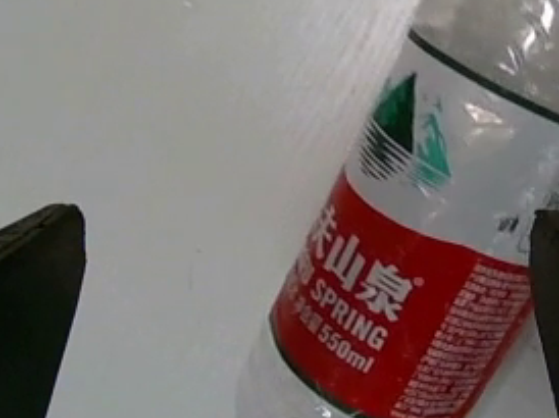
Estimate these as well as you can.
Please work out how wide the red label is. Roughly is fine.

57 mm

